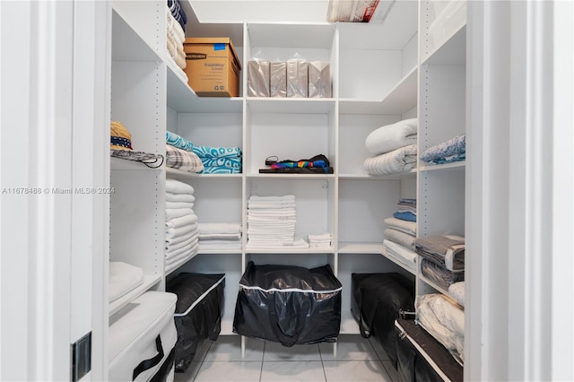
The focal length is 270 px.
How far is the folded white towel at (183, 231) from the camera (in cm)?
139.2
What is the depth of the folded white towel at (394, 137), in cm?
152.6
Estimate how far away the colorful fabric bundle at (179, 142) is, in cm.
151.3
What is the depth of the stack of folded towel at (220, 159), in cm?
188.2
